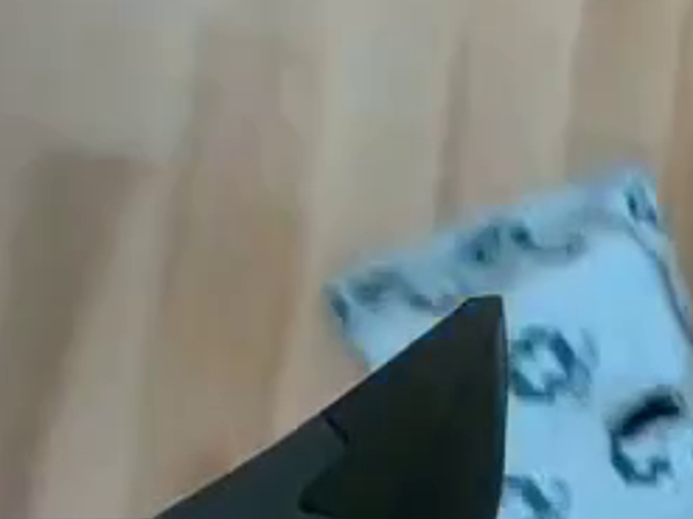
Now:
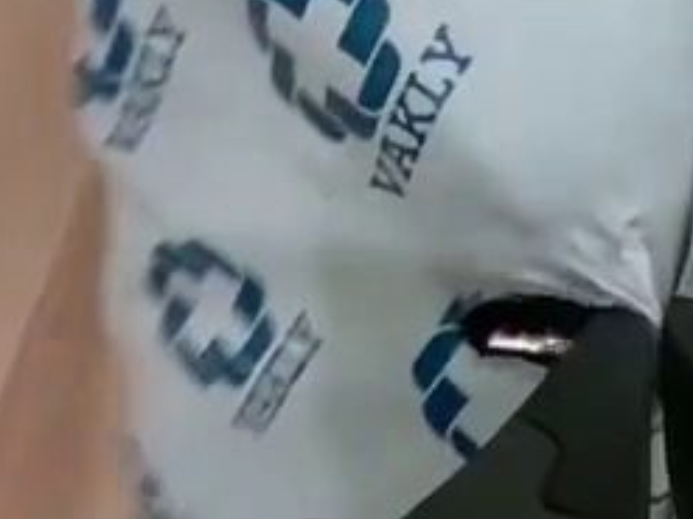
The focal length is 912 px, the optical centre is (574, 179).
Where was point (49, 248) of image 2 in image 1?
hidden
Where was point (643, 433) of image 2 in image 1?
on the gripper
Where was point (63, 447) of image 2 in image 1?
hidden
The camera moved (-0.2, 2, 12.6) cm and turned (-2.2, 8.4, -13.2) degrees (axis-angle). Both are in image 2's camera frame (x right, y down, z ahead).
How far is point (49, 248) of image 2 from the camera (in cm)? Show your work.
In image 1: hidden, so can't triangulate
Estimated depth ≈ 22.0 cm
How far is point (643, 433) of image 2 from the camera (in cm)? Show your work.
In image 1: it moves with the camera, so can't triangulate
Estimated depth ≈ 7.2 cm
